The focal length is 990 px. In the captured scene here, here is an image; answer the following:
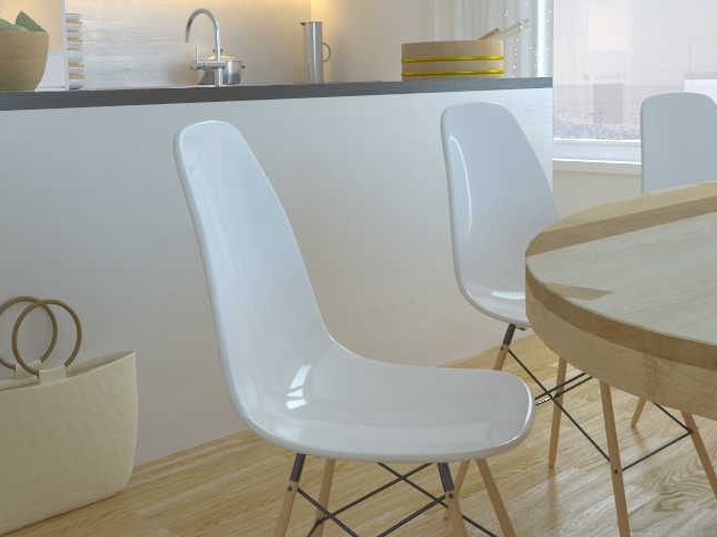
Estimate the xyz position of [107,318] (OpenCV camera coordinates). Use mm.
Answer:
(-614, 122, 2414)

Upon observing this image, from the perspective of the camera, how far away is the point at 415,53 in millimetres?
3543

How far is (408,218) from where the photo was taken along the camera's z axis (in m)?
3.18

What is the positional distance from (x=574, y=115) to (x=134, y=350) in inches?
121

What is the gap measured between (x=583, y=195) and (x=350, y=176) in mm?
2180

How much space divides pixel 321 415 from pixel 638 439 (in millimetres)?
1425

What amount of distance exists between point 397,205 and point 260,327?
1636mm

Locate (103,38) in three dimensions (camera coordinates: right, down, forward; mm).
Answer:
(-1308, -1178, 4946)

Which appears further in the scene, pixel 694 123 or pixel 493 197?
pixel 694 123

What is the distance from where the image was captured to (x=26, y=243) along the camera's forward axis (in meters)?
2.23

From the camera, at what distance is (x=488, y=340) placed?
3556 millimetres

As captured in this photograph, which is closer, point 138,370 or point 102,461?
point 102,461

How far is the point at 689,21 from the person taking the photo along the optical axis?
4.43 m

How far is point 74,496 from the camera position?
2251 mm

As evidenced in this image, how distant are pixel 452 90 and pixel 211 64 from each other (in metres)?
0.96

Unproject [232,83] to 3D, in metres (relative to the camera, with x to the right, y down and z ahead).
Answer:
(-0.68, -0.99, 5.23)

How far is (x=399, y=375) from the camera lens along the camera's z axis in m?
1.68

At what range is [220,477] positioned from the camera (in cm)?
246

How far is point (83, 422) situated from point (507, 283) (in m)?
1.00

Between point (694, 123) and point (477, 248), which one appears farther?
point (694, 123)

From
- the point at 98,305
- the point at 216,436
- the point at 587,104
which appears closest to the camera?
the point at 98,305

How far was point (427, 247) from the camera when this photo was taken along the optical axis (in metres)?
3.26

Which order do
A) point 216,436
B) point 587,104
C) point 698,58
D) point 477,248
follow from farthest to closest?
1. point 587,104
2. point 698,58
3. point 216,436
4. point 477,248
